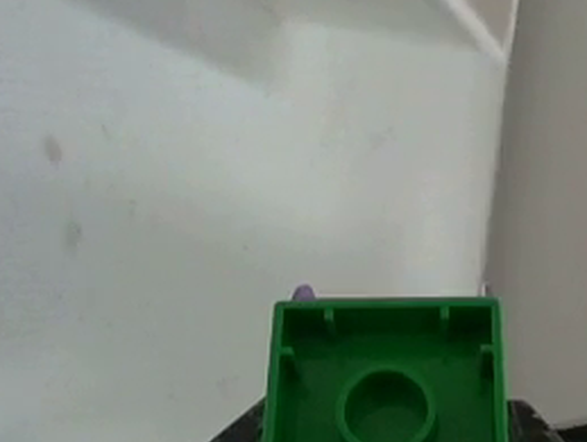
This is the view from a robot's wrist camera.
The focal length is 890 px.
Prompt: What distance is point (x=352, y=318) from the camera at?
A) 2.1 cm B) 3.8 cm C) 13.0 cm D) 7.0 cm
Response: C) 13.0 cm

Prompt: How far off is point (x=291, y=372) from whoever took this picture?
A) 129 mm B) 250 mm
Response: A) 129 mm

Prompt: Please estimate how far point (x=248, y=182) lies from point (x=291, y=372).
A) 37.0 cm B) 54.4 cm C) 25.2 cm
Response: C) 25.2 cm

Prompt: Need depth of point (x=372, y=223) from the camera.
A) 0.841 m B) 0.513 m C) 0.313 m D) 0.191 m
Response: B) 0.513 m

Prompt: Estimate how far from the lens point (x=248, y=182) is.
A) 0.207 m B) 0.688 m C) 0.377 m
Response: C) 0.377 m

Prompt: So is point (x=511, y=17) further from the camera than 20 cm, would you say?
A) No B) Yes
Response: B) Yes

